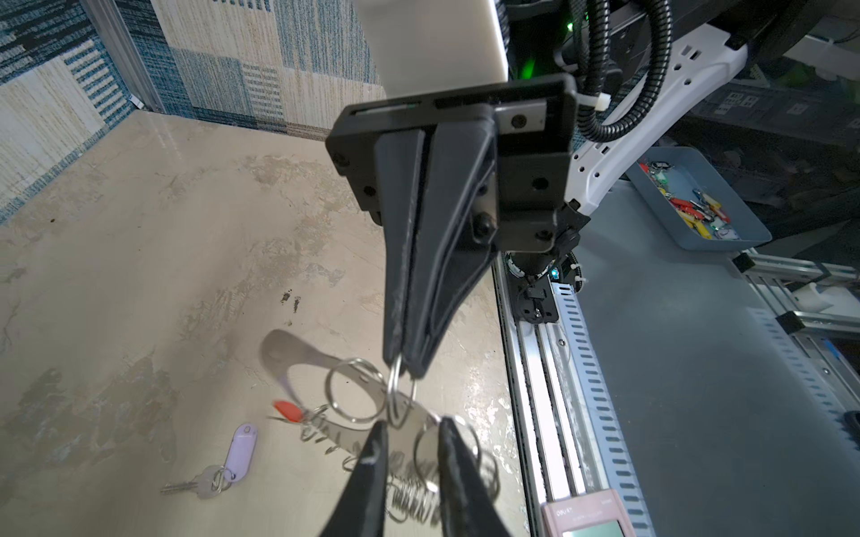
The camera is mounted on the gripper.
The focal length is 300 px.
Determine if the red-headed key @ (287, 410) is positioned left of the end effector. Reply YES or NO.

YES

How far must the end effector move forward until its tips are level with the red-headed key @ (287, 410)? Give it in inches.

~6.5 in

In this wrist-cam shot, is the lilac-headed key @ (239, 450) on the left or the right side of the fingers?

left

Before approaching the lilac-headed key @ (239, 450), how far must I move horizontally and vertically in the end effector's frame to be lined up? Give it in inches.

left by 7.0 in / down by 8.4 in

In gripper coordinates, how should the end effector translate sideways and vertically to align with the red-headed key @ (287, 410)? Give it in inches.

left by 5.6 in / down by 7.9 in

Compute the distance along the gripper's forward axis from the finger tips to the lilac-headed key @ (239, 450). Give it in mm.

~129 mm

